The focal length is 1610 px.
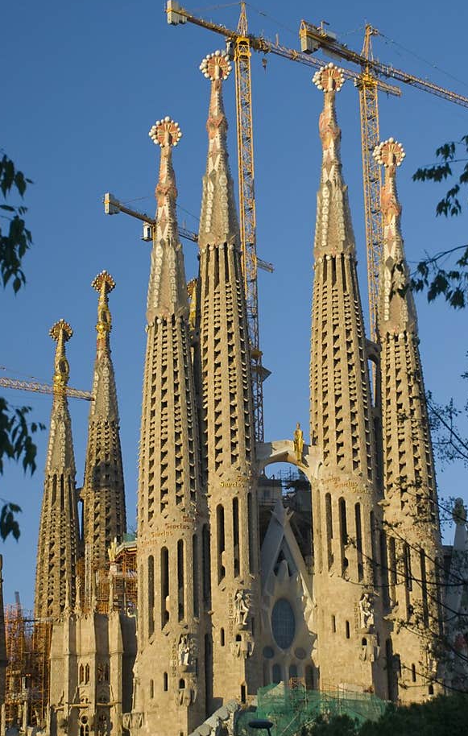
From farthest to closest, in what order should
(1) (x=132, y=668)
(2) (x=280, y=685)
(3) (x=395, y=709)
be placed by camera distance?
(1) (x=132, y=668) > (2) (x=280, y=685) > (3) (x=395, y=709)

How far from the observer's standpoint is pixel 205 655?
6596 centimetres

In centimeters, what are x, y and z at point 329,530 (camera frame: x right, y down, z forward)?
(413, 699, 6922)

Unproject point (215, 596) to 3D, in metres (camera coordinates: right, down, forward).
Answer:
(-0.76, 9.37, 65.80)

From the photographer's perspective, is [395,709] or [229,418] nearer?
[395,709]

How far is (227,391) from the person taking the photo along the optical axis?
68.1 metres

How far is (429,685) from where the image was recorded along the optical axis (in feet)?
215

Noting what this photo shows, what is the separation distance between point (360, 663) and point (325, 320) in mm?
15335

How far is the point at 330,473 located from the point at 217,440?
5.21 m

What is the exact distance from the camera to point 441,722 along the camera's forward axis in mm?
44562

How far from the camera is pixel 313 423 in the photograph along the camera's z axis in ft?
232

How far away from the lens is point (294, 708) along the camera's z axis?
57.7 m

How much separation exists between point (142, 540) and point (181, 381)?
6.99m

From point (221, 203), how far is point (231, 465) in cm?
1204

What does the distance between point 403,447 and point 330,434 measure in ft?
11.0

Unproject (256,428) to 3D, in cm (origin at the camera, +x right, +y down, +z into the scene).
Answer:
(109, 295, 7776)

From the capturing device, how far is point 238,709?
60.6 meters

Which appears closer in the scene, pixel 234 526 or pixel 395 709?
pixel 395 709

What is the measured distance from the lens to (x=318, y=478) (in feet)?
229

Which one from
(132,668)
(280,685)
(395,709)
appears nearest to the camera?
(395,709)

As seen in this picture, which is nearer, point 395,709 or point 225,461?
point 395,709

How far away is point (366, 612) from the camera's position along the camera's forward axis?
66.5m

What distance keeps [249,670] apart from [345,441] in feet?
36.6
